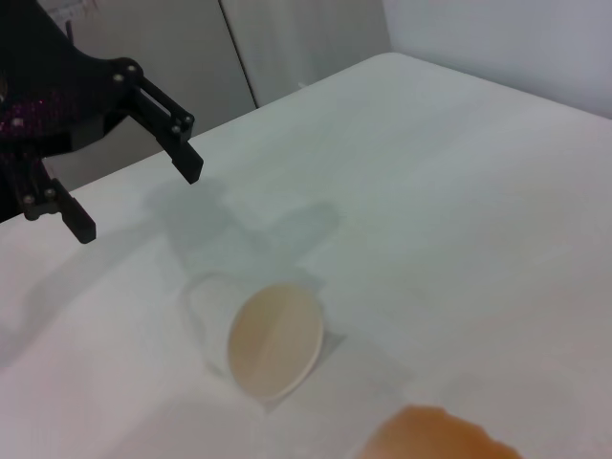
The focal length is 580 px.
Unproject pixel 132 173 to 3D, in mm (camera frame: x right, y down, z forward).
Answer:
(-213, -68, 687)

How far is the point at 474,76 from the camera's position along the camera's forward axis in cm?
69.4

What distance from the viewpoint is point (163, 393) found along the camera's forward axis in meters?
0.390

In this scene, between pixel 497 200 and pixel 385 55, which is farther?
pixel 385 55

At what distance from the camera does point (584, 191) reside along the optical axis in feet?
1.483

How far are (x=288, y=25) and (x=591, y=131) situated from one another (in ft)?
2.285

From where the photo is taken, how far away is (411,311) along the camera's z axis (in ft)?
1.293

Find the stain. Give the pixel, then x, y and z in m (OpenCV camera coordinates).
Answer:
(275, 340), at (-0.025, 0.076, 0.402)

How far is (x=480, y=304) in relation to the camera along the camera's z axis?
38.4 centimetres

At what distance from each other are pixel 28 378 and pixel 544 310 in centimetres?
37.0

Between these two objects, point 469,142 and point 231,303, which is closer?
point 231,303

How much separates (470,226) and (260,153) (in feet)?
0.914

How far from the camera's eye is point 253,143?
672 millimetres

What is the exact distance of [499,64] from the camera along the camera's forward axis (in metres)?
0.650

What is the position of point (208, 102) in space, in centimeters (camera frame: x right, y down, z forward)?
(-23.7, -29.3, 132.8)

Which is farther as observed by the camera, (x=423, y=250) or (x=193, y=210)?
(x=193, y=210)

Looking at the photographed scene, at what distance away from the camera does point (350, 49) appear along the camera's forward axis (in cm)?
93.3

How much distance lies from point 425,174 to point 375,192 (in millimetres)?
49
